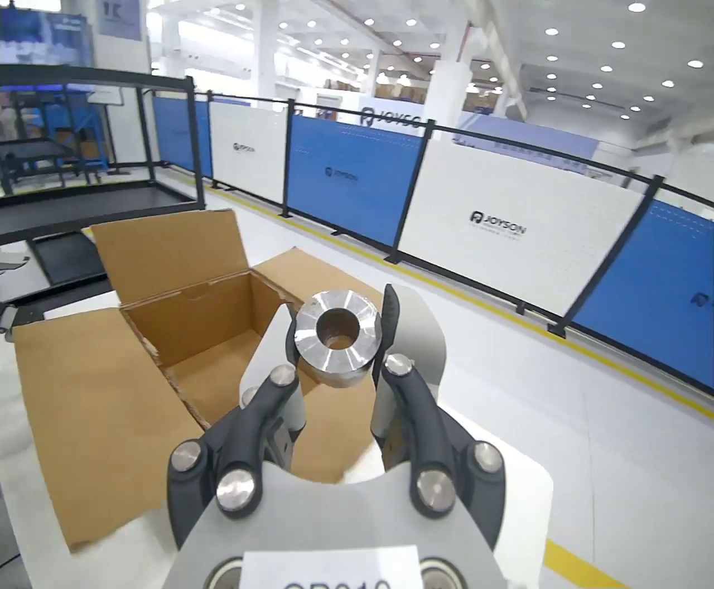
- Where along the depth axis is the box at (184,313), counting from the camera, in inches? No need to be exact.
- approx. 19 inches
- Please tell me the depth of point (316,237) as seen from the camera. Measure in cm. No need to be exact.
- approx. 269 centimetres
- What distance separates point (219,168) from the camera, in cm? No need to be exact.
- approx. 322 centimetres
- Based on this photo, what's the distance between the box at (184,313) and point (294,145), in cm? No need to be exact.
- approx. 264 centimetres
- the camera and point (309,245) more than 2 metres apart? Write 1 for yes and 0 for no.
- 1
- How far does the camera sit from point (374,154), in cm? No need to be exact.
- approx. 232 centimetres
